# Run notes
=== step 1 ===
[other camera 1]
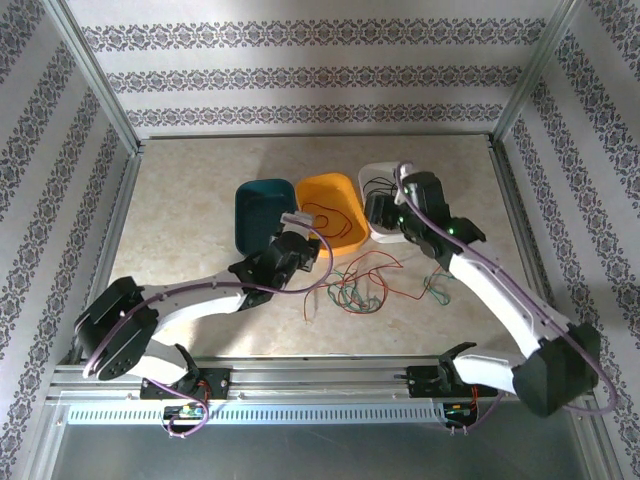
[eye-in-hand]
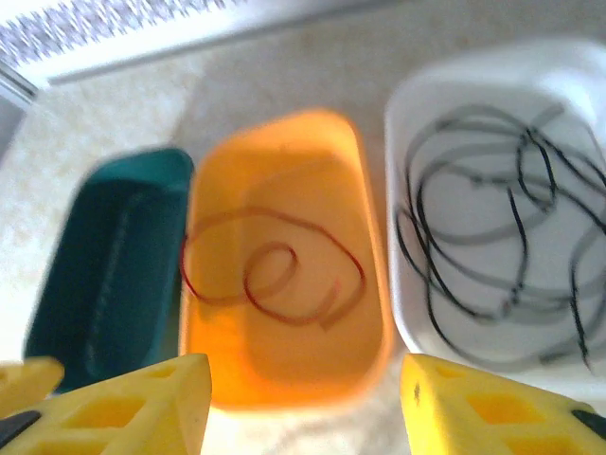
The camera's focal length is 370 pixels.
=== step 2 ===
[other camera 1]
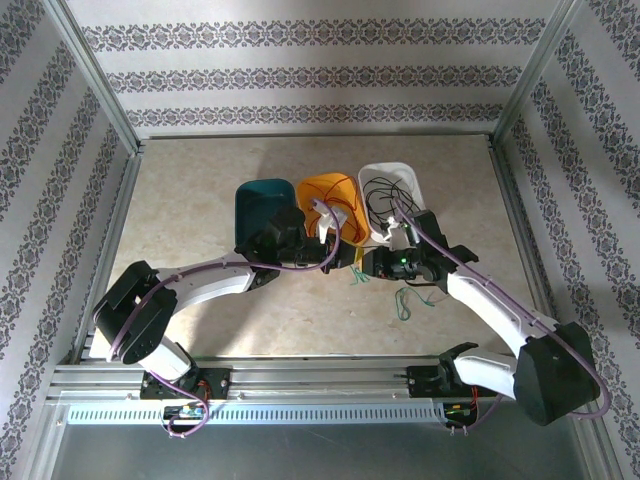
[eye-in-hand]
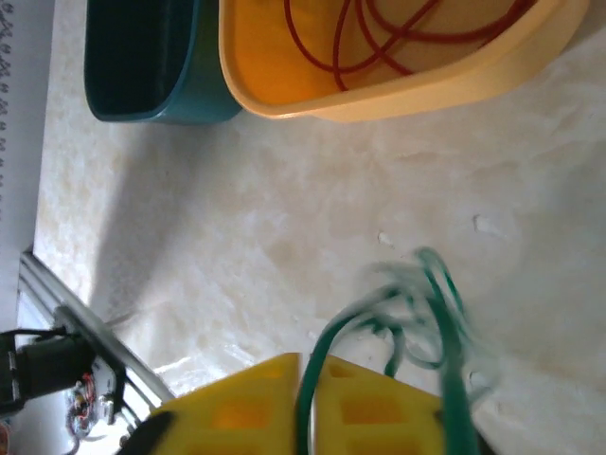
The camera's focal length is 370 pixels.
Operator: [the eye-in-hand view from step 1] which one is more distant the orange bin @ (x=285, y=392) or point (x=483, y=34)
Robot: point (x=483, y=34)
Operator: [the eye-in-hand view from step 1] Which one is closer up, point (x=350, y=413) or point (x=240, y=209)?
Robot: point (x=350, y=413)
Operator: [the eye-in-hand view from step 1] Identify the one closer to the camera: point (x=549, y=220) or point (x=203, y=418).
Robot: point (x=203, y=418)
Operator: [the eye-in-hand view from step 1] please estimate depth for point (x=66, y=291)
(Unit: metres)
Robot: 0.388
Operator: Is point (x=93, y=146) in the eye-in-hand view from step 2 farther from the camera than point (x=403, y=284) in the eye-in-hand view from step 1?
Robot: Yes
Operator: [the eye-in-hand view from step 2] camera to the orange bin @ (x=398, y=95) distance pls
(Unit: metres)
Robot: 0.135
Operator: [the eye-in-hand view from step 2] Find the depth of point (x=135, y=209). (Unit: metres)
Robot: 0.387
